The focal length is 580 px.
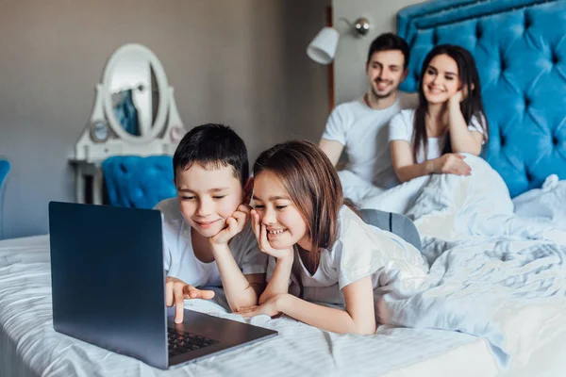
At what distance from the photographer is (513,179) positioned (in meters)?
2.19

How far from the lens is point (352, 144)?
241cm

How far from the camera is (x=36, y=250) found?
1778 mm

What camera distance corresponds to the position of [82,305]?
3.17ft

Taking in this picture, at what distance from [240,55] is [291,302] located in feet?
10.9

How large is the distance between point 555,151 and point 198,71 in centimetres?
256

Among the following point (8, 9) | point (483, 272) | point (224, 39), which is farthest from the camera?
point (224, 39)

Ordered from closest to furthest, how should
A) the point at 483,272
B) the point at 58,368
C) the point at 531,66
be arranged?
the point at 58,368, the point at 483,272, the point at 531,66

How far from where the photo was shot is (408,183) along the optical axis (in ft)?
6.57

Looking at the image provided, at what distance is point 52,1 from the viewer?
132 inches

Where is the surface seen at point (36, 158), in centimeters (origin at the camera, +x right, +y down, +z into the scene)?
(-146, -18, 339)

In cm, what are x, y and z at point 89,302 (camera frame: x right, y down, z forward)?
(-32, 19, 95)

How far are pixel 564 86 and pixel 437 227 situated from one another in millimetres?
784

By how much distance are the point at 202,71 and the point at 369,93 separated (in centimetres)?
188

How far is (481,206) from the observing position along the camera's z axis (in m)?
1.89

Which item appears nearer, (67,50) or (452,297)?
(452,297)

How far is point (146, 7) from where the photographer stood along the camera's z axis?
3.74 meters

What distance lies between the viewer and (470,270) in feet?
4.47

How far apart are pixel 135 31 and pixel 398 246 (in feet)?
9.38

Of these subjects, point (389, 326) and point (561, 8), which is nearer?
point (389, 326)

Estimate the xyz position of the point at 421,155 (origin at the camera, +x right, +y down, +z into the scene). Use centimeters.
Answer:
(52, -12, 218)

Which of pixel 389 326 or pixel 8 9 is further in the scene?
pixel 8 9

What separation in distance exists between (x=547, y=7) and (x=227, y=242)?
5.33 ft
